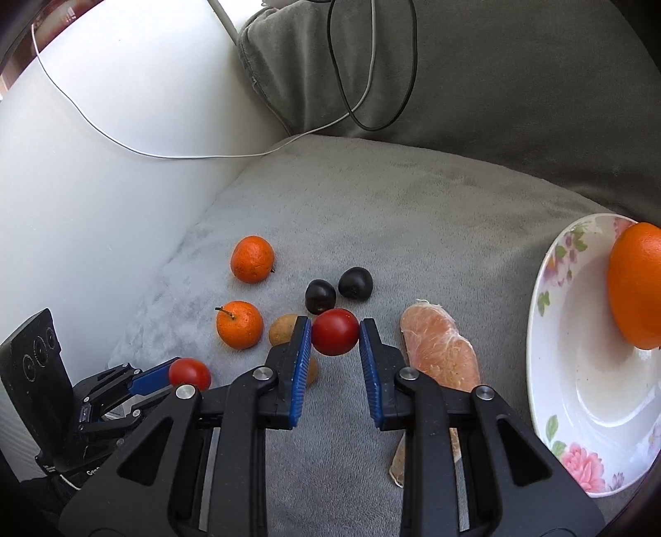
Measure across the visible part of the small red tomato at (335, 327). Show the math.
Physical size ≈ 2.4 cm
Endpoints: (335, 308), (335, 355)
Size in the image = 355 - 308 = 47 px
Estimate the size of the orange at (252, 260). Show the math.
Physical size ≈ 4.0 cm
Endpoints: (247, 282), (258, 236)
Size in the image = √((258 - 247)² + (282 - 236)²) = 47 px
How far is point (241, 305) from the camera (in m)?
0.180
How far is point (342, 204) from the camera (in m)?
0.230
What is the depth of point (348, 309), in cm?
17.3
